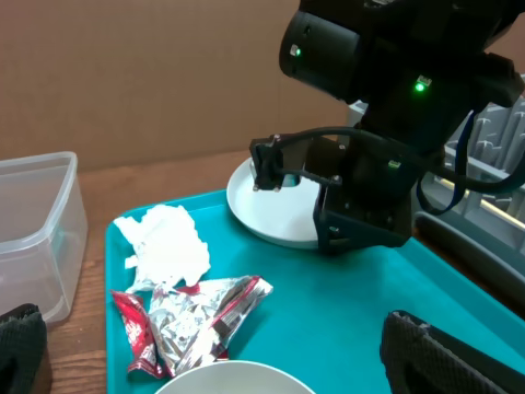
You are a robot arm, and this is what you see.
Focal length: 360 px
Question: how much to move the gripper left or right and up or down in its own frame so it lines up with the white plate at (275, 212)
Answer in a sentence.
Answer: Aligning the claw with the white plate at (275, 212) in gripper coordinates takes 7.3 cm to the right and 13.6 cm down.

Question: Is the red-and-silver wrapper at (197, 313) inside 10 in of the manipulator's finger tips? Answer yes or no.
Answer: yes

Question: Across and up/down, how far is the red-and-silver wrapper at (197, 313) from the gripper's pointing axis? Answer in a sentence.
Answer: The alignment correction needed for the red-and-silver wrapper at (197, 313) in the gripper frame is 1.3 cm to the left and 13.0 cm down.

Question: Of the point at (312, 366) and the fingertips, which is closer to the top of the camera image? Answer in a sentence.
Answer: The fingertips are closer to the top edge than the point at (312, 366).

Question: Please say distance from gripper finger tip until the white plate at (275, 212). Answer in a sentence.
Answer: Distance from the claw tips to the white plate at (275, 212) is estimated at 35.1 cm.

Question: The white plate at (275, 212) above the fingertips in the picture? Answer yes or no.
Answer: Yes.

